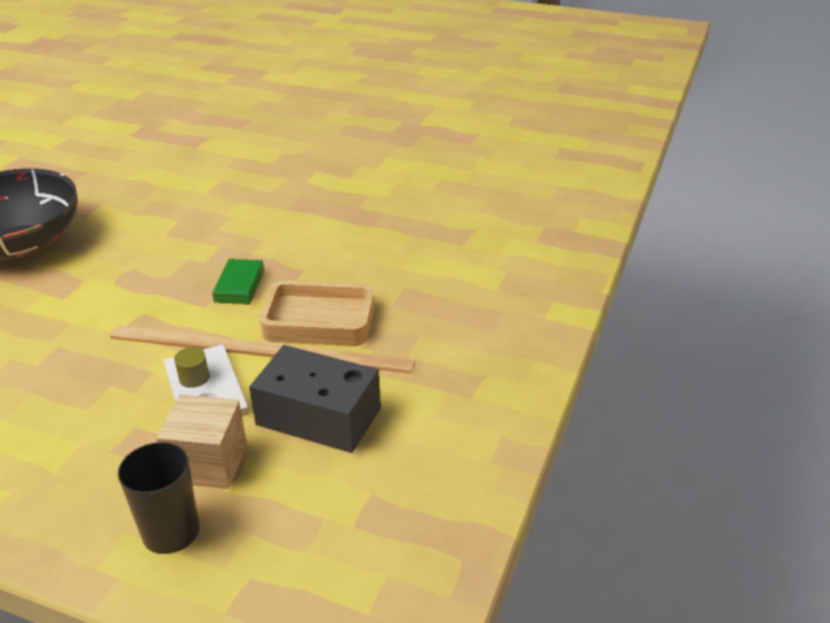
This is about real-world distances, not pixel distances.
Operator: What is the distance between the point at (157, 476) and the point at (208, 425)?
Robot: 5 cm
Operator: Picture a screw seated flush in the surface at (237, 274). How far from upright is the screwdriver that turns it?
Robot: 0°
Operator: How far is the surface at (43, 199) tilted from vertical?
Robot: 42°
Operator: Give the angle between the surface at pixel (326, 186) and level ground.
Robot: 0°
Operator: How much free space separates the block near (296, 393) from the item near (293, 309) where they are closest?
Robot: 5 cm
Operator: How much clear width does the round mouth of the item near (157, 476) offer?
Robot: 4 cm
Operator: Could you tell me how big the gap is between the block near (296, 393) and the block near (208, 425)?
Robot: 2 cm
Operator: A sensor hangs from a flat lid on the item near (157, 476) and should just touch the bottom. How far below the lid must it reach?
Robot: 6 cm
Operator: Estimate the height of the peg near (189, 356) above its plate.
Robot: 2 cm
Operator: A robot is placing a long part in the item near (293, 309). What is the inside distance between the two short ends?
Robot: 8 cm
